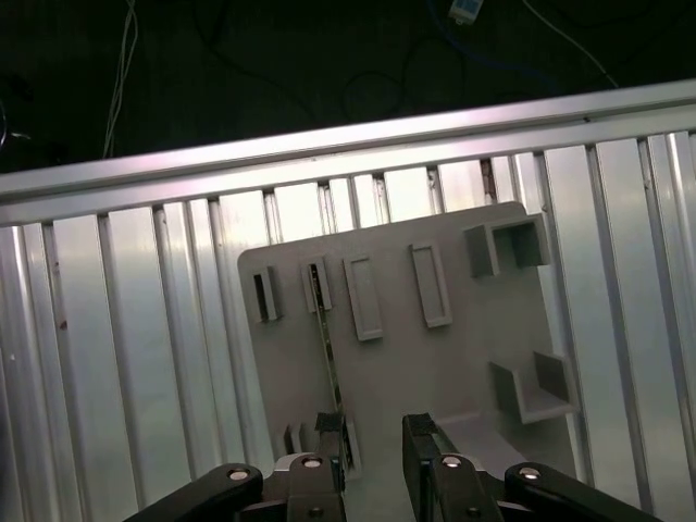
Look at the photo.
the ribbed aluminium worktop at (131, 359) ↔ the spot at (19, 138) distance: 116 centimeters
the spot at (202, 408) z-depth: 31 centimeters
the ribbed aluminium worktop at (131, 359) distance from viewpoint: 30 centimeters
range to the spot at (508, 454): 23 centimeters
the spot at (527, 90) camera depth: 115 centimeters
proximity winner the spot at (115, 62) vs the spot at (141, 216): the spot at (141, 216)
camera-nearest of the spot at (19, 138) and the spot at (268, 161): the spot at (268, 161)
